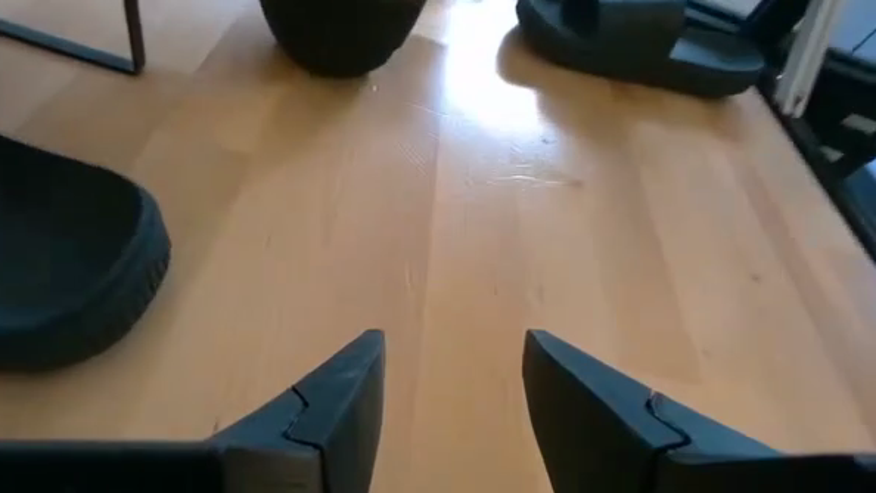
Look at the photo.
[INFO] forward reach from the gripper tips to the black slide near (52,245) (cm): 5.8
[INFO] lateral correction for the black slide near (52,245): left
